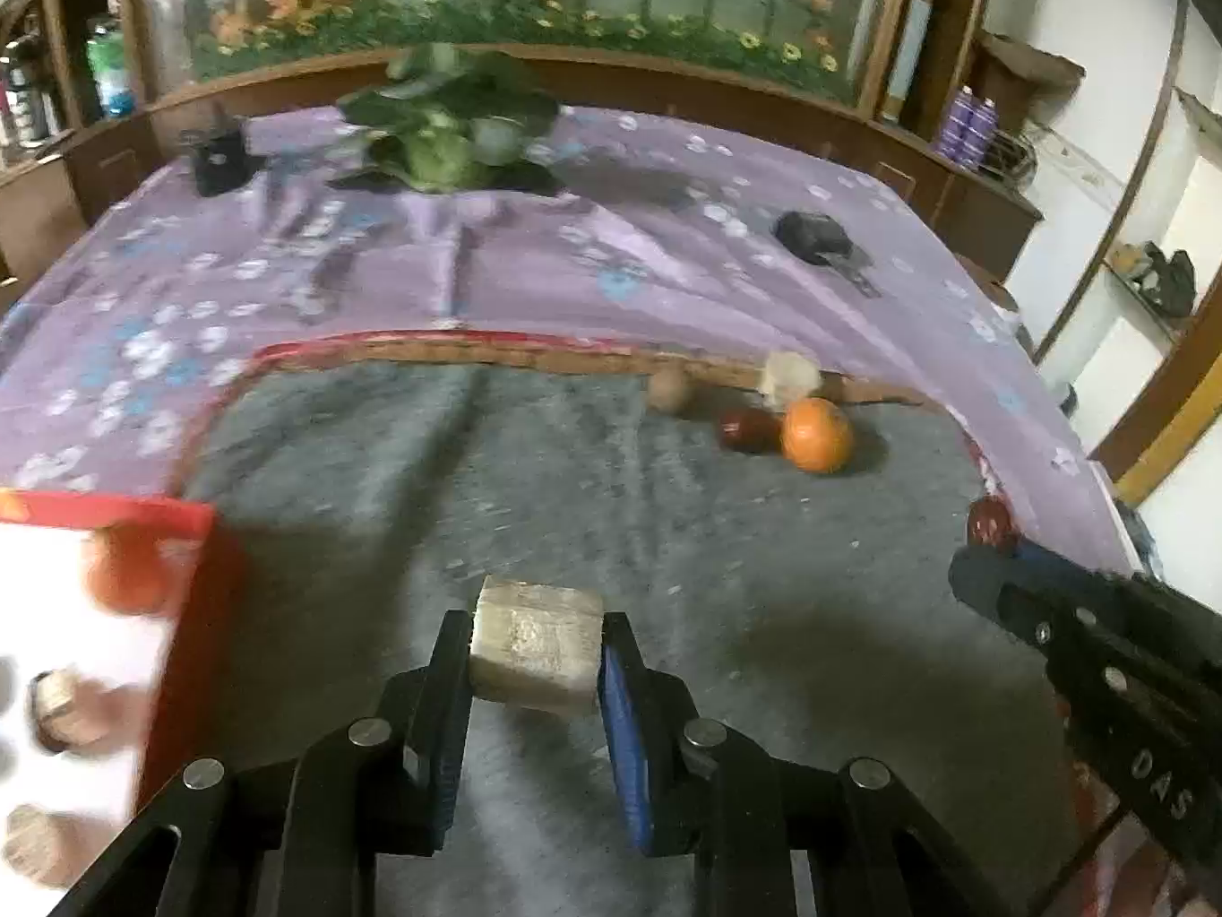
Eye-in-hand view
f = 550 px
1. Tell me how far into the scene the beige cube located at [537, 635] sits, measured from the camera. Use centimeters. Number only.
10.6
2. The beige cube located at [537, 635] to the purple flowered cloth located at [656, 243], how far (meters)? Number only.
0.292
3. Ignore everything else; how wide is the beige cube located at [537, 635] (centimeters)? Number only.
2.5
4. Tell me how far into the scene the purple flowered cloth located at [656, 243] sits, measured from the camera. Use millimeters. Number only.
316
